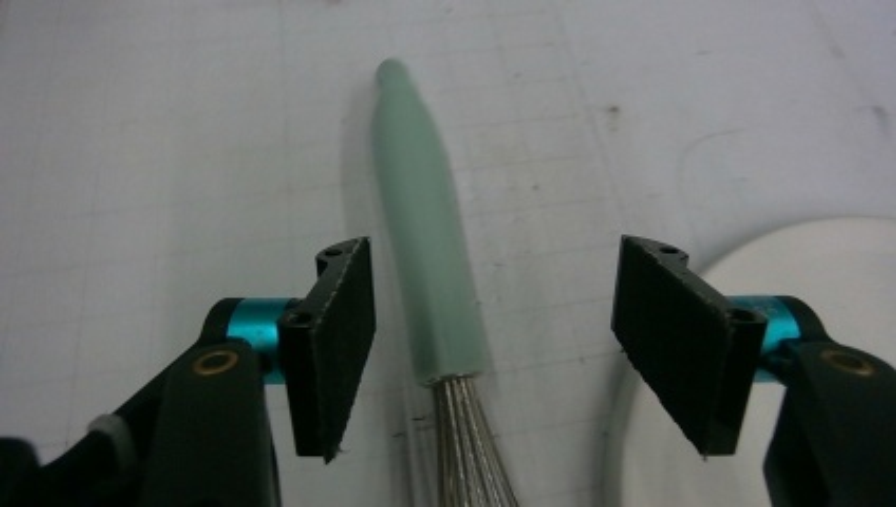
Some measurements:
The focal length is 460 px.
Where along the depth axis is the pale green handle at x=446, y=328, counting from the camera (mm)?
The depth is 152 mm.

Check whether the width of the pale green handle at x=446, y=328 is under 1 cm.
no

